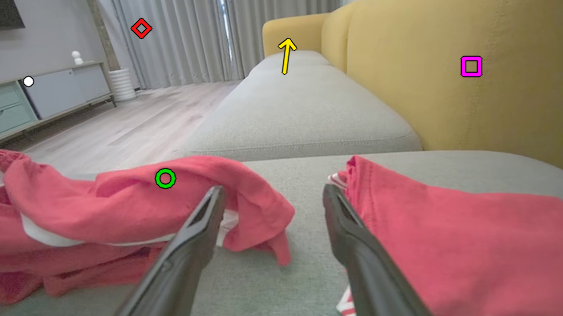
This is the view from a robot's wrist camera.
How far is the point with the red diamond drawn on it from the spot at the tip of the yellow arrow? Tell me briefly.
Somewhere around 2.18 m.
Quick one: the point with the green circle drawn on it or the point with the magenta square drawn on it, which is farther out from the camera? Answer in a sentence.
The point with the magenta square drawn on it is more distant.
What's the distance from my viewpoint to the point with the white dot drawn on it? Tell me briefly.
The depth is 1.71 m.
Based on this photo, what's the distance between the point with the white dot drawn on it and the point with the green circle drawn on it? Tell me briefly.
2.48 m or so.
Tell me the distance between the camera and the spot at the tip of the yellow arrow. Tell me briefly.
About 2.53 m.
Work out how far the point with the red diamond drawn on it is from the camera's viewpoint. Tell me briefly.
3.28 m.
